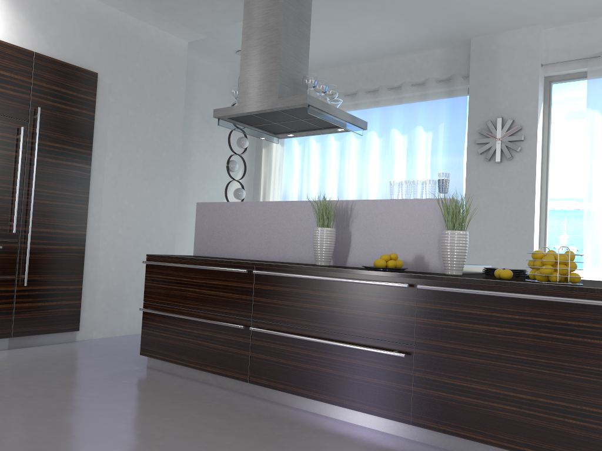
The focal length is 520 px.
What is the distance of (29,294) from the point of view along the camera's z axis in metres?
4.39

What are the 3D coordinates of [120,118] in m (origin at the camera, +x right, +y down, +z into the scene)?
(-1.78, -1.05, 5.14)

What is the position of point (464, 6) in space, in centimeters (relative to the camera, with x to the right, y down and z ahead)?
(166, -222, 529)

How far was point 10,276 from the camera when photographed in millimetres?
4285

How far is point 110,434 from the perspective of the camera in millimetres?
2544

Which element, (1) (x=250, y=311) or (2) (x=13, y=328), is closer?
(1) (x=250, y=311)

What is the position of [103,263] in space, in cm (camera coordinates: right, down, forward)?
(-190, 37, 502)

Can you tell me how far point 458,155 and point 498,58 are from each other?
1.14m

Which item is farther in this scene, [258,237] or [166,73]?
[166,73]

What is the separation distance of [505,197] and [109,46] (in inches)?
172

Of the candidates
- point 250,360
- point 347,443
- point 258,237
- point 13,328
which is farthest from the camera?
point 13,328

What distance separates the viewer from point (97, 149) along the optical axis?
4952 millimetres

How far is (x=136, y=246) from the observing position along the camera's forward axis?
5.32 metres

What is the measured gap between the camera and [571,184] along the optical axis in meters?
5.56

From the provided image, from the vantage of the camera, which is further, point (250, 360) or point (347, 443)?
point (250, 360)

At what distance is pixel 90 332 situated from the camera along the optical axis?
16.1 feet

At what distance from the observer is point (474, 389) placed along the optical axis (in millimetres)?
2466

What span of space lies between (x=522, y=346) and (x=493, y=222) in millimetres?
3607

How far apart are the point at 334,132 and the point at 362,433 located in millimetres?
2781

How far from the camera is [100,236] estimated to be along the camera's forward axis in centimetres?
499

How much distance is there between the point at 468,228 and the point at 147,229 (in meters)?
3.52

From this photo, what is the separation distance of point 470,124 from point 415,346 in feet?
13.1

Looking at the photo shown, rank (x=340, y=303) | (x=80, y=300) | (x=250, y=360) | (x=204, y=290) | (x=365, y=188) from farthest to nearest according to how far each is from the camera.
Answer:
(x=365, y=188)
(x=80, y=300)
(x=204, y=290)
(x=250, y=360)
(x=340, y=303)
